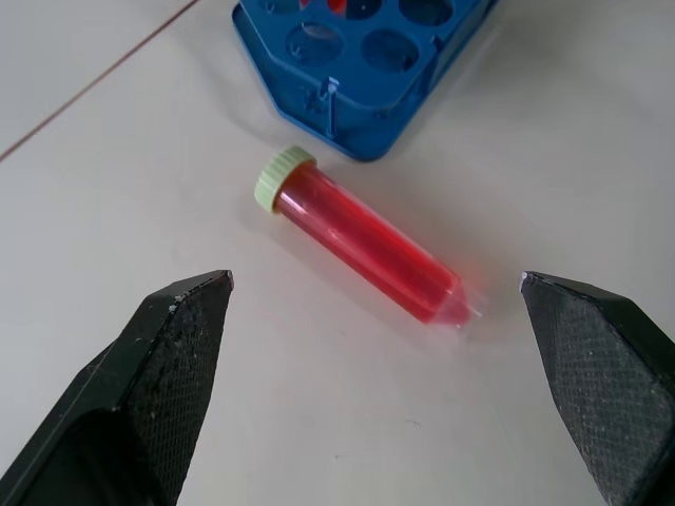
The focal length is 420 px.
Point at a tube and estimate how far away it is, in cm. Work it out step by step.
Position in the image: (364, 240)
Edge pixels: (266, 166), (471, 315)
Apparent size = √((471 - 266)² + (315 - 166)²) = 253 px
Real size ≈ 11.3 cm
Depth = focal length × real size / apparent size = 420 × 11.3 / 253 = 18.8 cm
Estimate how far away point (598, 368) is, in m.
0.07
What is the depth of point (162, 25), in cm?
25.3
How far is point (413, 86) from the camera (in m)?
0.22
